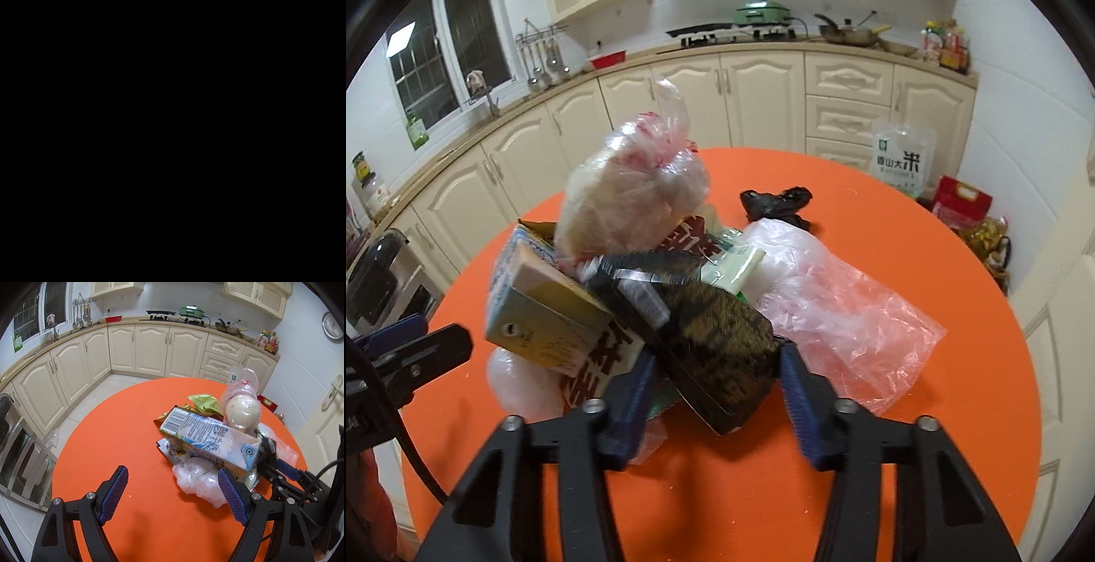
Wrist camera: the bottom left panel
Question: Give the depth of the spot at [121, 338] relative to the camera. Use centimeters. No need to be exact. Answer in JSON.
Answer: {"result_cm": 125}

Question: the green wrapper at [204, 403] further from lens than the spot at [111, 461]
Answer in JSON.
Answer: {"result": true}

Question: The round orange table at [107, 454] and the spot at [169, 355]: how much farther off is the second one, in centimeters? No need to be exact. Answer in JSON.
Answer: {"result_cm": 113}

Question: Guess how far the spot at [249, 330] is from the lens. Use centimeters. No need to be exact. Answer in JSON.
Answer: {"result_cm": 118}

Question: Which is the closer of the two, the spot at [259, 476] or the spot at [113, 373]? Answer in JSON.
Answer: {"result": "spot at [259, 476]"}

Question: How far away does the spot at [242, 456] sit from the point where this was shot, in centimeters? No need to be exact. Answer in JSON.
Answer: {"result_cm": 15}

